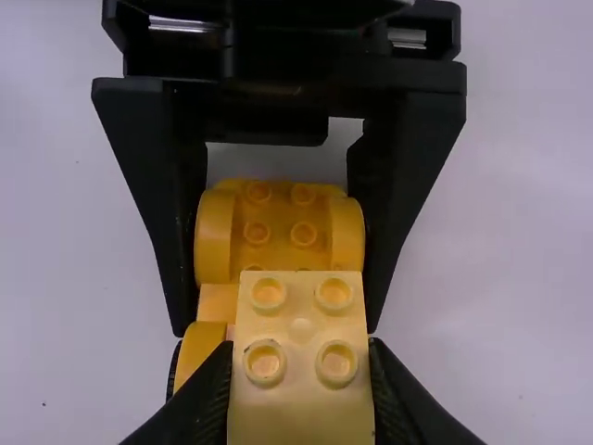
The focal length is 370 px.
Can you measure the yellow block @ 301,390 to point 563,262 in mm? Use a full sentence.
Going straight from the yellow block @ 301,390 to point 563,262 covers 143 millimetres.
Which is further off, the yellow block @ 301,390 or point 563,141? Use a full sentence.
Checking the yellow block @ 301,390 against point 563,141, the farther from the camera turns out to be point 563,141.
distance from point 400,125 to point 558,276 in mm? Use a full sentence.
A string stretched from point 400,125 to point 558,276 would measure 114 millimetres.
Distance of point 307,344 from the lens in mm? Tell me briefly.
The depth of point 307,344 is 87 millimetres.
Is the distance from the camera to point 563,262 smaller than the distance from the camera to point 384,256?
no
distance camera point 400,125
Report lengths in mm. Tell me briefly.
Along the camera's viewing axis, point 400,125 is 100 millimetres out.
